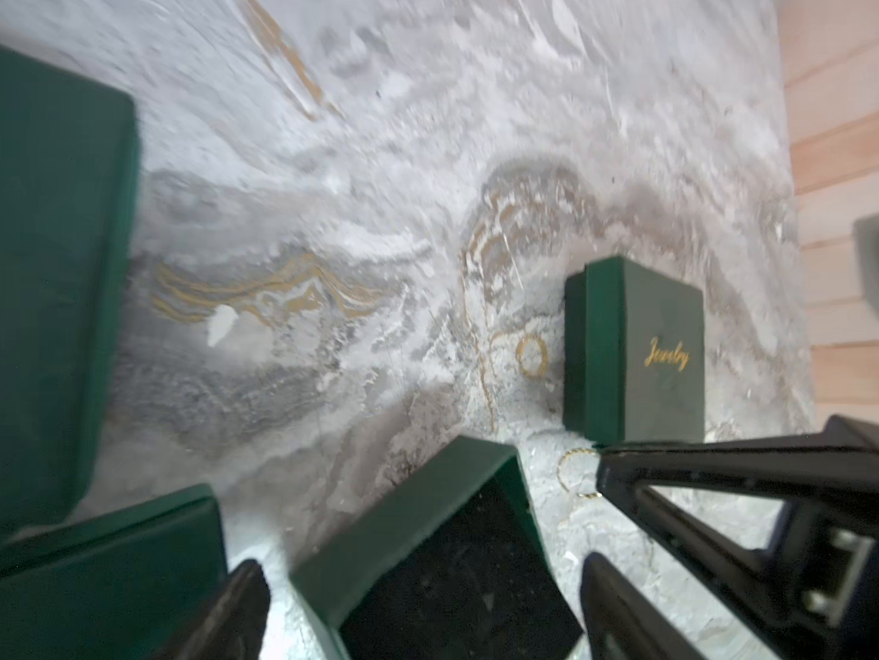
| the green lid at 47,616 left or right of hand | left |
| the larger green box at 4,146 fingertip range | 12 centimeters |
| left-right and up-down from the tool axis to the marble at 404,151 | 1 centimeter to the left, 8 centimeters up |
| distance camera to the marble at 404,151 | 16 centimeters |
